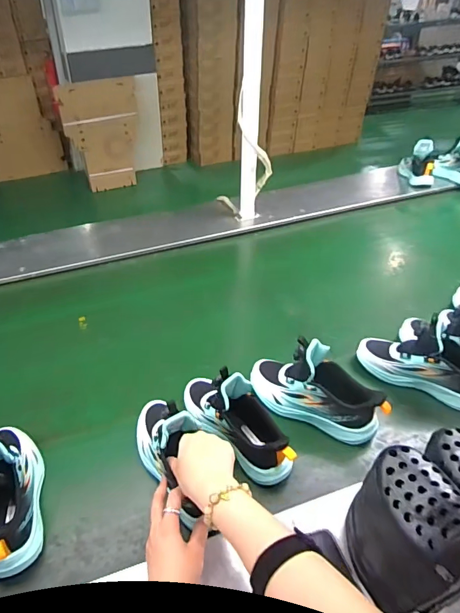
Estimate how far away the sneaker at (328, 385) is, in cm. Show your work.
Opposite edges: (263, 359), (364, 444)
True size parallel to the image plane ≈ 22.0 cm
Size in the image = √((364 - 263)² + (444 - 359)²) = 132 px
Focal length ≈ 400 px
Distance from the camera = focal length × true size / size in the image = 400 × 22.0 / 132 = 66.7 cm
